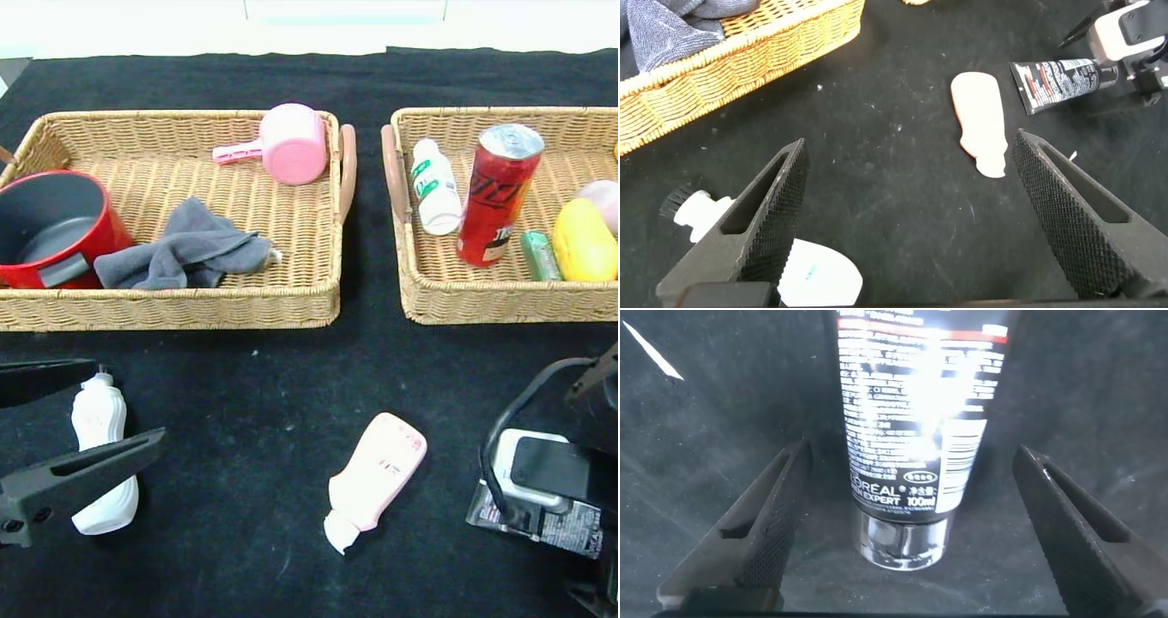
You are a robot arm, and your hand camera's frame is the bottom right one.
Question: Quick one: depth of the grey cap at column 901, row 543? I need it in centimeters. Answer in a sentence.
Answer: The estimated depth of the grey cap at column 901, row 543 from the camera is 11.5 cm.

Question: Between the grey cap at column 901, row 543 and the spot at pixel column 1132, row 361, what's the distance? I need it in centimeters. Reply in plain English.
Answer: Straight-line distance, the grey cap at column 901, row 543 to the spot at pixel column 1132, row 361: 12.8 cm.

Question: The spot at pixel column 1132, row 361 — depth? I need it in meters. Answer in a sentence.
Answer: From the lens, the spot at pixel column 1132, row 361 is about 0.120 m away.

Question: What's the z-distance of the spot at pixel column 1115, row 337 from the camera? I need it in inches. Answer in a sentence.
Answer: In camera coordinates, the spot at pixel column 1115, row 337 has a depth of 4.5 in.

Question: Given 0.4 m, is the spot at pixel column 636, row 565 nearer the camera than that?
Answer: Yes

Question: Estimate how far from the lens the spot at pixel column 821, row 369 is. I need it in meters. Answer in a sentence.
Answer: Seen from the camera, the spot at pixel column 821, row 369 lies at a depth of 0.111 m.

